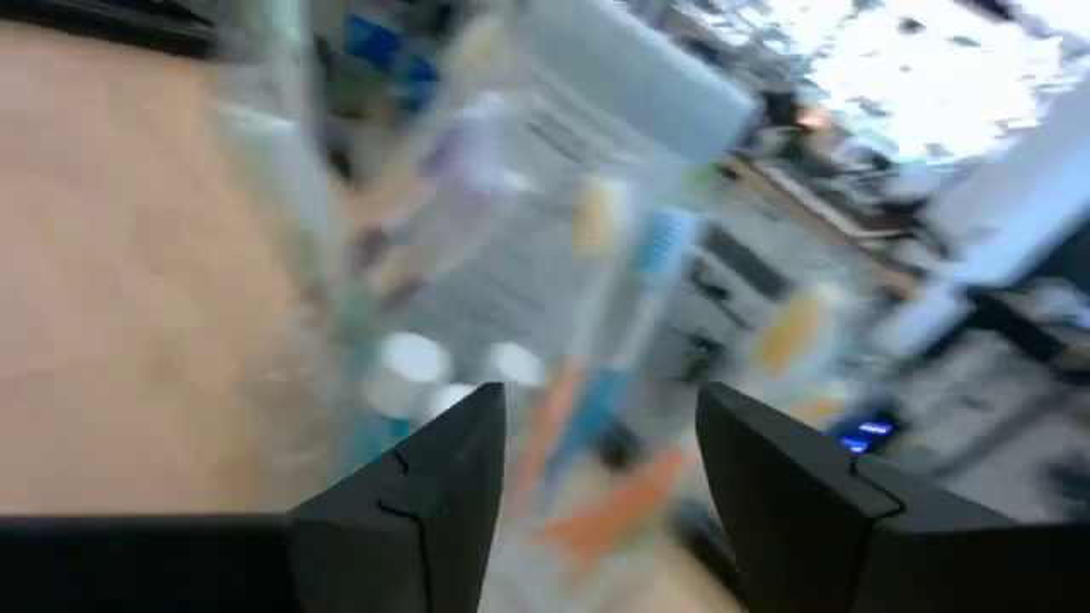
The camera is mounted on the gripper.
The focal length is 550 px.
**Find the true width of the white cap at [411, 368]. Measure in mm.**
21 millimeters

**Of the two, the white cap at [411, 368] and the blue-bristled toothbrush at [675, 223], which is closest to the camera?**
The white cap

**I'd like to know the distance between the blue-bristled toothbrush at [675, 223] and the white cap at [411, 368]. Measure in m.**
0.107 meters

